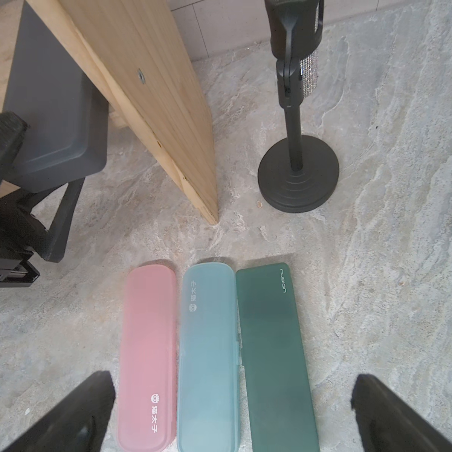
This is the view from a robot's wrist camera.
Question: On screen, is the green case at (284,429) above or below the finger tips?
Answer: below

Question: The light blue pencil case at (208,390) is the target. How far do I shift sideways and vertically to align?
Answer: left by 0.030 m; down by 0.204 m

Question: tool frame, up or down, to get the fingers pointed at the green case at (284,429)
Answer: down

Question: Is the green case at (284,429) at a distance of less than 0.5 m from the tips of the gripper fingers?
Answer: yes

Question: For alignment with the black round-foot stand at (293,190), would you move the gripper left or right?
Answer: right

